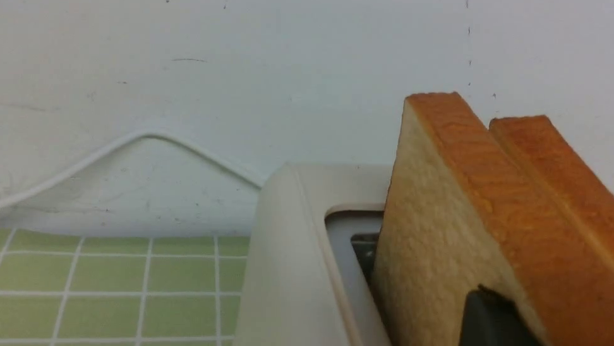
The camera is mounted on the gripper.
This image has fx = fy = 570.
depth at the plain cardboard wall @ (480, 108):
not in this picture
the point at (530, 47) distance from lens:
16.4 in
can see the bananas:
no
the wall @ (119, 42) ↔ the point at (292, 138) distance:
5.3 in
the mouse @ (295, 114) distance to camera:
not in frame
